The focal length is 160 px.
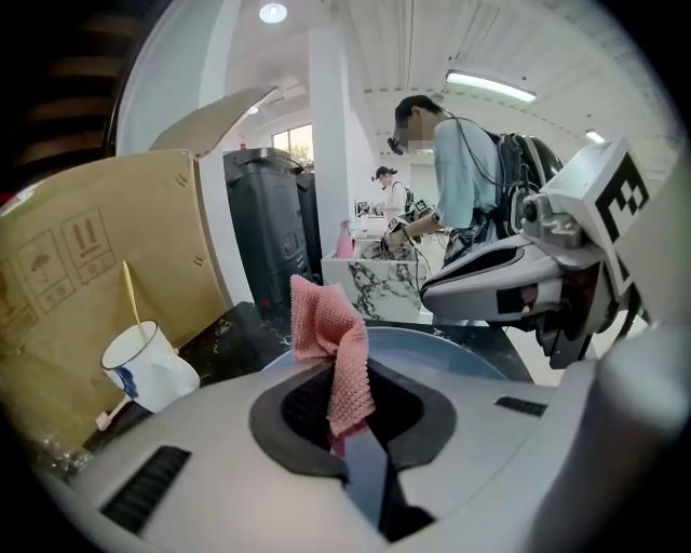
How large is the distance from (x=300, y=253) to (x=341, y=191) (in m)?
0.50

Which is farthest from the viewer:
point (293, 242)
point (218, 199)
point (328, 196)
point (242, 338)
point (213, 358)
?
point (328, 196)

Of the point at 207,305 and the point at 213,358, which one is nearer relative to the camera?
the point at 213,358

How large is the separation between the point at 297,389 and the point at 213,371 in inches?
7.67

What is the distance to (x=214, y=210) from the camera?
39.7 cm

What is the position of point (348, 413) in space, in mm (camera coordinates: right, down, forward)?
(1, 79, 79)

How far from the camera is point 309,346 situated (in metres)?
0.11

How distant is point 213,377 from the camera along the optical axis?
152mm

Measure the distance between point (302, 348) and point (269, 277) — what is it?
0.73 meters

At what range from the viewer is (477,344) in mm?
182

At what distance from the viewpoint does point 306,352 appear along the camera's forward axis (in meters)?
0.11

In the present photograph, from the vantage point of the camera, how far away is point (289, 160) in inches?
28.03

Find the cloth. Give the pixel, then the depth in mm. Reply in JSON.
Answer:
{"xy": [349, 373], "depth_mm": 87}

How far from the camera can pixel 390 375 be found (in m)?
0.07

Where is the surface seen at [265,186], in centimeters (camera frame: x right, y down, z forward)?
(-36.8, -41.0, 63.3)

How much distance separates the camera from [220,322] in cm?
25.2

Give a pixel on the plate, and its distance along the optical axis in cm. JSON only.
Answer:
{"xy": [459, 353], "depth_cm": 14.5}

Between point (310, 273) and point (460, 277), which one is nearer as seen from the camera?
point (460, 277)

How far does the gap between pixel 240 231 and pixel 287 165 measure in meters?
0.46
